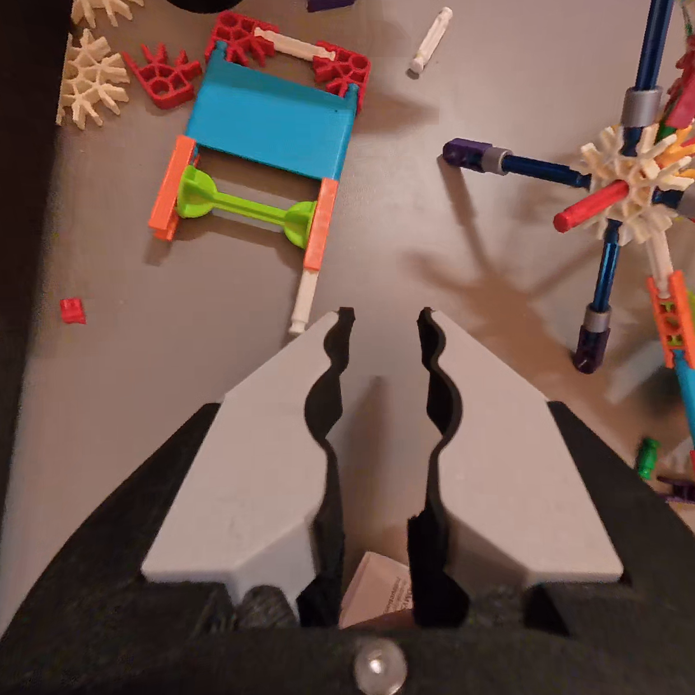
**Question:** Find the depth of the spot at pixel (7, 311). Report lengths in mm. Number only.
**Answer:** 158

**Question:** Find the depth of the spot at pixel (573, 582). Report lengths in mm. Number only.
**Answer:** 59

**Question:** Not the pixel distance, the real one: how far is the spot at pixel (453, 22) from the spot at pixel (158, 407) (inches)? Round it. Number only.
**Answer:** 8

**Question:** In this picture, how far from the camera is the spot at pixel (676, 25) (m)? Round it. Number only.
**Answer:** 0.22

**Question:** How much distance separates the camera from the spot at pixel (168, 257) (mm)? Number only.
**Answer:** 178

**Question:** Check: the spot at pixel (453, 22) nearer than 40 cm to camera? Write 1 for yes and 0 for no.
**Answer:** 1

